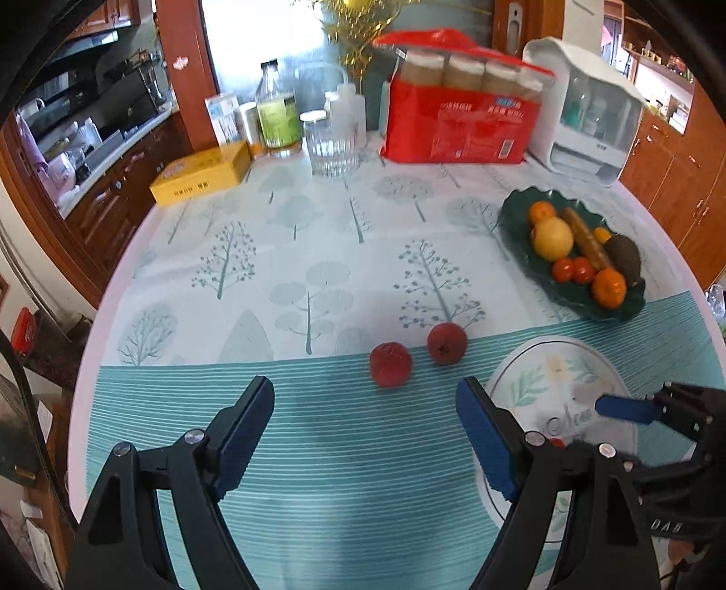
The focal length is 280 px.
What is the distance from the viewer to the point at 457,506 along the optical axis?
0.516 feet

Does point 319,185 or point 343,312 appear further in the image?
point 319,185

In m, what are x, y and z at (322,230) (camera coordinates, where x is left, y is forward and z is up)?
(0.046, 0.321, 0.091)

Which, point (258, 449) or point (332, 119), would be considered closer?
point (258, 449)

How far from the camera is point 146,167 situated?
1.102m

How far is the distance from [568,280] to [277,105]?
19.95 inches

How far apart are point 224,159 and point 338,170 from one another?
0.198 metres

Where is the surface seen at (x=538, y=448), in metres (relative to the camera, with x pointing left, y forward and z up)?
(-0.054, 0.065, -0.043)

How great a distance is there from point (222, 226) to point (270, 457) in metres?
0.303

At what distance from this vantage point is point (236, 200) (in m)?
0.377

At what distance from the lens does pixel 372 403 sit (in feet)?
0.682

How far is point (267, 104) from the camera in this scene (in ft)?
1.200

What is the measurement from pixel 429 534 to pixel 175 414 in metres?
0.234

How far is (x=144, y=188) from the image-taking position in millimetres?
1115

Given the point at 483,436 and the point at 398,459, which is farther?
the point at 398,459

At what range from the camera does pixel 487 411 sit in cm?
8.6

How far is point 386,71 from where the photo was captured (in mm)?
425

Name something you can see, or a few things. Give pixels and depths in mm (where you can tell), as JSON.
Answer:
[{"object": "red package", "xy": [458, 123], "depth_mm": 343}, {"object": "white appliance", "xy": [586, 109]}, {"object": "bottle", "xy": [277, 109], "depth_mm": 377}, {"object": "yellow box", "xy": [200, 177], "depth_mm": 378}, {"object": "dark green leaf-shaped dish", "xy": [517, 213], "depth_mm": 313}, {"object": "glass jar", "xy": [329, 145]}]
